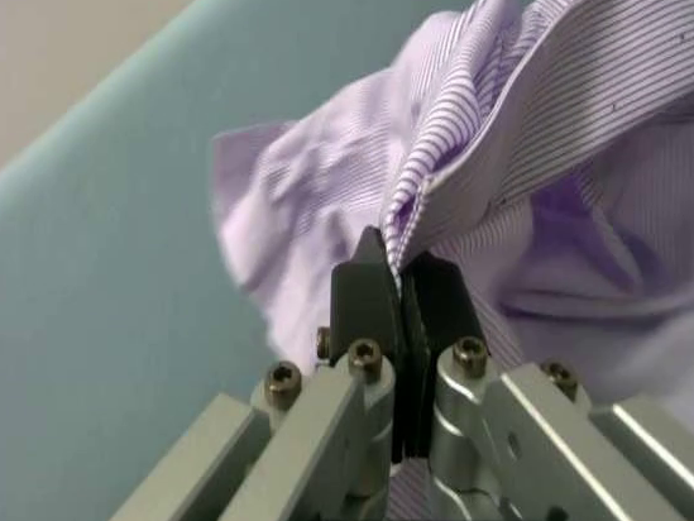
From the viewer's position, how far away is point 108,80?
0.469m

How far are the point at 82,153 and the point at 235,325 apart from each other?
23.3cm

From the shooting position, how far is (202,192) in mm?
507

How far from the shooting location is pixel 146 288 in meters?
0.510

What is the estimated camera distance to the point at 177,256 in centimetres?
51.2

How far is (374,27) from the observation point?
520mm

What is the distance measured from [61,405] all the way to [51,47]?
36.6 cm

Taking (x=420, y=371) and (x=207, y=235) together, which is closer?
(x=420, y=371)

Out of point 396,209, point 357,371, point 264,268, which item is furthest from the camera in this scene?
point 264,268

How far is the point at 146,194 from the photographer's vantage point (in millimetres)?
493

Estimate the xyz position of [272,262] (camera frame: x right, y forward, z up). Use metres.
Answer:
(-0.047, 0.261, -0.001)

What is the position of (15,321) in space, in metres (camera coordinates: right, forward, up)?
(-0.389, 0.485, -0.054)

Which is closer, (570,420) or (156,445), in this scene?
(570,420)

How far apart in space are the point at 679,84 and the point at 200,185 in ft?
1.552

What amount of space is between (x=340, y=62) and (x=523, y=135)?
16.52 inches

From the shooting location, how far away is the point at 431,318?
10.6 cm

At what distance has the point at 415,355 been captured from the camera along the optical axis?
0.338ft
